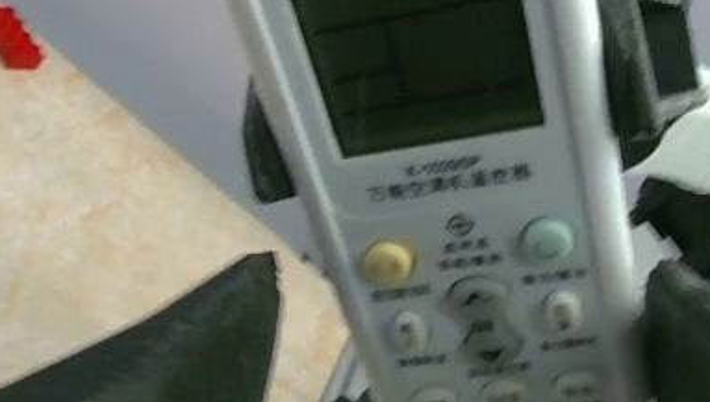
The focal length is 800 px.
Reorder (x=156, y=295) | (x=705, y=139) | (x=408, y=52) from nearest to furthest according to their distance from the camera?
(x=408, y=52), (x=705, y=139), (x=156, y=295)

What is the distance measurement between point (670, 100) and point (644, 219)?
401 millimetres

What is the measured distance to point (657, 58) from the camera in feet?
0.555

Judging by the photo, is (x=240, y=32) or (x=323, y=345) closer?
(x=240, y=32)

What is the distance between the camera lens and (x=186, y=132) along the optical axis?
886 mm

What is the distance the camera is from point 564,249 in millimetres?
119

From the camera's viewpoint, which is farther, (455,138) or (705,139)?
(705,139)

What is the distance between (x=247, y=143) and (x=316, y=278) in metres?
0.733

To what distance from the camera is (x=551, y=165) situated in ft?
0.374

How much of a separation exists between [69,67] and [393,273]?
768 mm

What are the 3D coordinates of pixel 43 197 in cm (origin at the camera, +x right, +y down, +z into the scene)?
(-25.1, -0.4, 68.7)

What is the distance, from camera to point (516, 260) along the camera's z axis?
122 millimetres

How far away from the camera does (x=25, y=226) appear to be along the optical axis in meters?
0.652

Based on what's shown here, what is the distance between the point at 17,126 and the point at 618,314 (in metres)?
0.686

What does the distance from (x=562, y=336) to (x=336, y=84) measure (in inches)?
2.15

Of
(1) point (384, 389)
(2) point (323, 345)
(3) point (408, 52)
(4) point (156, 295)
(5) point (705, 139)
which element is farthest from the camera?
(2) point (323, 345)

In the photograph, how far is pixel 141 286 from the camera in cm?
69.0

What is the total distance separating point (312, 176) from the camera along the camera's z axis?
0.119m

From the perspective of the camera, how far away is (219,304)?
120 millimetres

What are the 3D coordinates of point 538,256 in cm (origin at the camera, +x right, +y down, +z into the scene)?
(2.8, 0.8, 12.0)

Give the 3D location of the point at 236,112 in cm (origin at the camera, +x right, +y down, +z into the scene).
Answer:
(-12.3, -9.6, 87.3)
